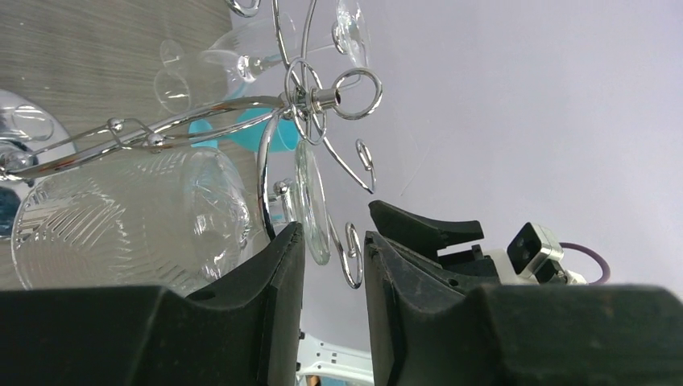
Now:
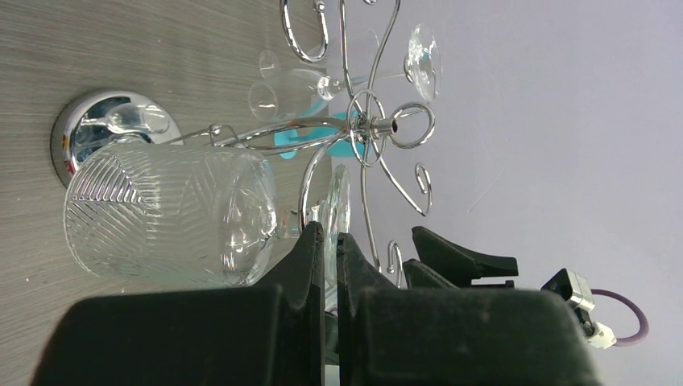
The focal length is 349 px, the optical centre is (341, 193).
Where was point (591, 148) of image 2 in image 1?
[500, 122]
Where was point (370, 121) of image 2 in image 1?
[310, 93]
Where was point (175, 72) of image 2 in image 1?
[52, 64]
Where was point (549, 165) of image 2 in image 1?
[467, 141]
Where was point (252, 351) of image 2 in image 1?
on the gripper
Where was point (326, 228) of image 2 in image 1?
moved
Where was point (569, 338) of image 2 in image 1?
on the gripper
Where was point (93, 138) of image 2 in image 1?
out of view
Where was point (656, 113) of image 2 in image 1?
[547, 86]
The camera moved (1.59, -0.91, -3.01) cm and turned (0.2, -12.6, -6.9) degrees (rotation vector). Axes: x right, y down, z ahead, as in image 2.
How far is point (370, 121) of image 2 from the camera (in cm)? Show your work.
In image 1: (310, 93)
Lens distortion: small
With the camera's turn undone = (310, 93) rotated by (-0.2, 12.6, 6.9) degrees = (399, 95)
Shift in x = 399 − 370 = 29 px
Pixels from centre = 399 − 341 = 58 px
Depth = (focal length × move right − pixels from centre × move ahead) / shift = (349 × 1.59 − 58 × (-3.01)) / 29 = (554.91 − (-174.58)) / 29 = 729.49 / 29 = 25.2 cm
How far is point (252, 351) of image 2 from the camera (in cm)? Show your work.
In image 1: it moves with the camera, so can't triangulate
Estimated depth ≈ 3.1 cm
